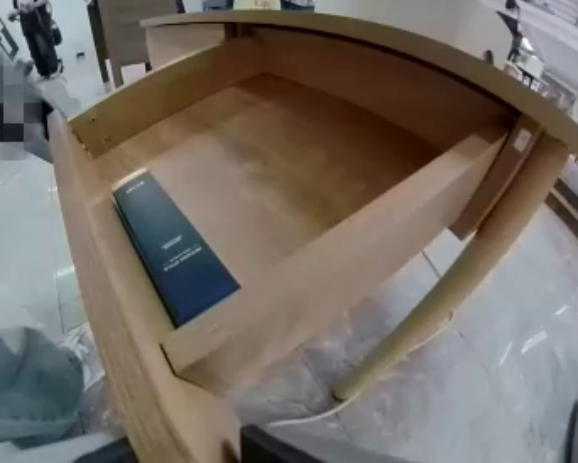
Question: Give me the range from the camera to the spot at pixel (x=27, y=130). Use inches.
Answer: 7.4 in

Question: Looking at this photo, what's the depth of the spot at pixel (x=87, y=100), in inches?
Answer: 58.6 in

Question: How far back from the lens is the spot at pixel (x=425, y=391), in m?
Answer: 0.462 m

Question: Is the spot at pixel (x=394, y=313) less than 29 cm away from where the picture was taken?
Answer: no

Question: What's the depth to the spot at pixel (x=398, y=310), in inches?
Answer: 23.1 in

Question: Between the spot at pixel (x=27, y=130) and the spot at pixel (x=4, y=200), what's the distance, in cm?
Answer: 83.0 cm

